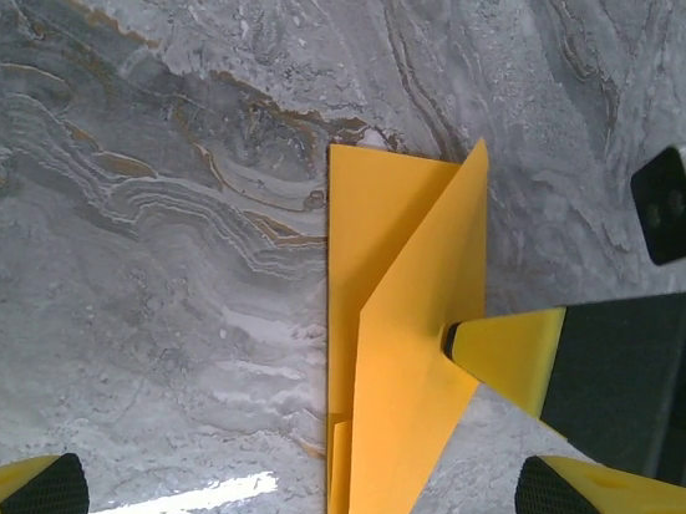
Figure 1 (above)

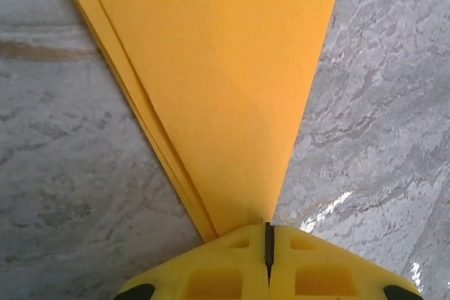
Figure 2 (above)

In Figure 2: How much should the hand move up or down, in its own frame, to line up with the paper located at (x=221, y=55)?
up by 49 mm
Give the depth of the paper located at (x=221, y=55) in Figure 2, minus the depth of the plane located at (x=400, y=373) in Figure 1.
-115 mm
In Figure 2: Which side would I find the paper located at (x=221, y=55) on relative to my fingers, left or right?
left
